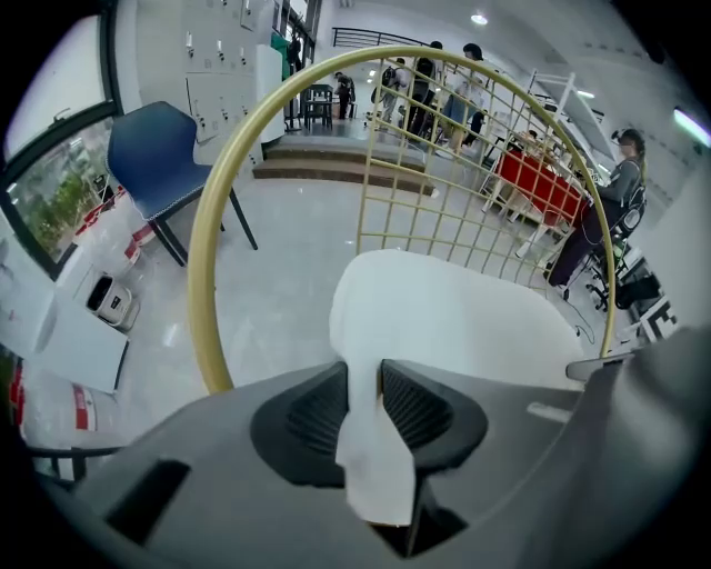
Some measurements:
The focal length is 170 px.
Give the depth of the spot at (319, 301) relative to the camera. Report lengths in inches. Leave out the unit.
26.6
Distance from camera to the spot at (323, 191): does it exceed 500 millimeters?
yes
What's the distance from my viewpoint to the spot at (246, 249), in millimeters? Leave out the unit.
785
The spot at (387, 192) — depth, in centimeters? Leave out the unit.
136.7
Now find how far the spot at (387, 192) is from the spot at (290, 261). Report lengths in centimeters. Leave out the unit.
107.3
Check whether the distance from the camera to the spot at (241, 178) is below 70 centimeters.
no
